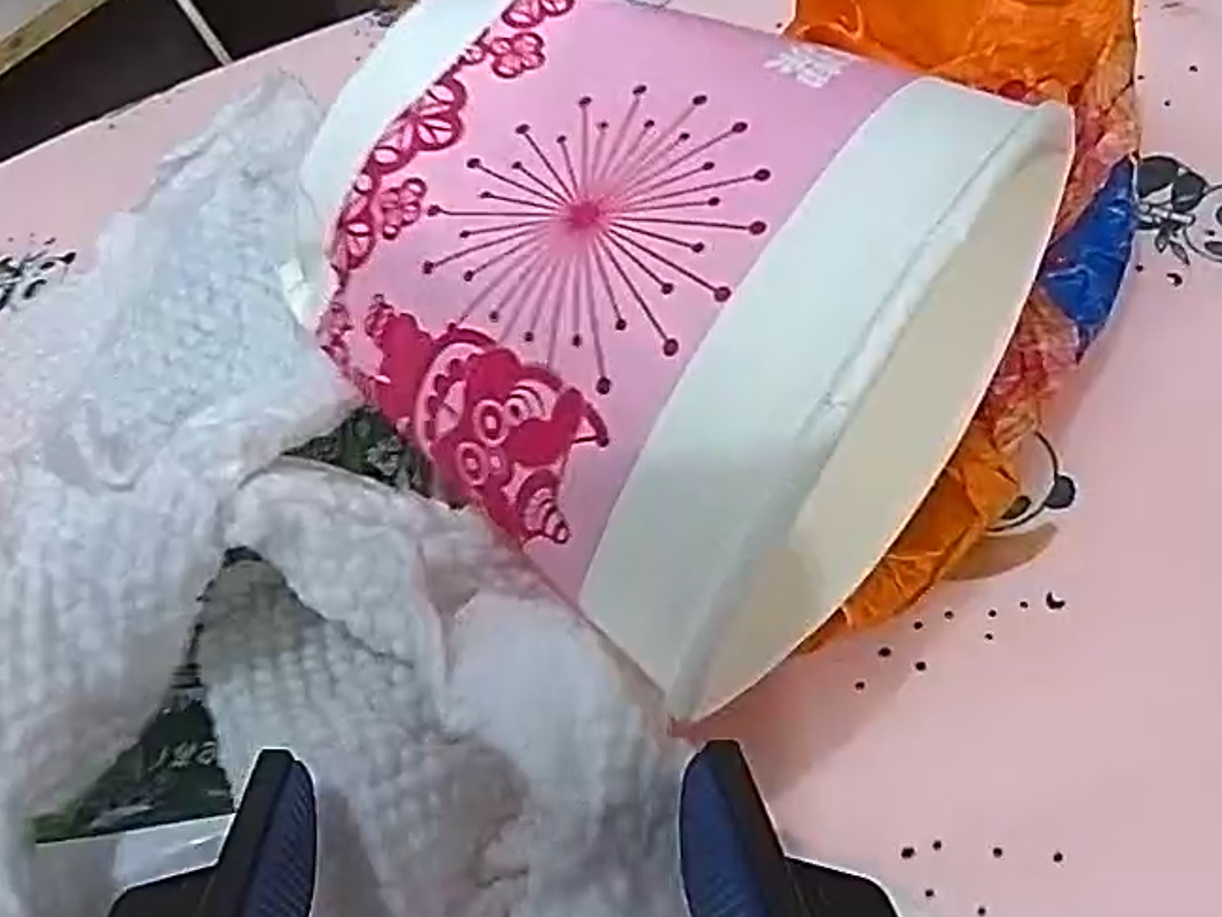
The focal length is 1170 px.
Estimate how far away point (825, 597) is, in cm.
13.9
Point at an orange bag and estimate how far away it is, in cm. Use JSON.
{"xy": [1038, 42], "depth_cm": 17.6}
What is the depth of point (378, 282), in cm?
14.2
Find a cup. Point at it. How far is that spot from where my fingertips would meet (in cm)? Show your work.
Where the fingertips would meet: pixel (506, 820), depth ≈ 12.9 cm
Cup: pixel (681, 287), depth ≈ 11.9 cm
Ahead = object depth − fingertip depth = 11.9 − 12.9 = -1.0 cm
Right of the fingertips ≈ 1.8 cm
Down from the fingertips ≈ -5.8 cm
Distance = √(ahead² + right² + down²) = √((-1.0)² + 1.8² + (-5.8)²) = 6.2 cm
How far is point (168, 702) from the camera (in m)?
0.145
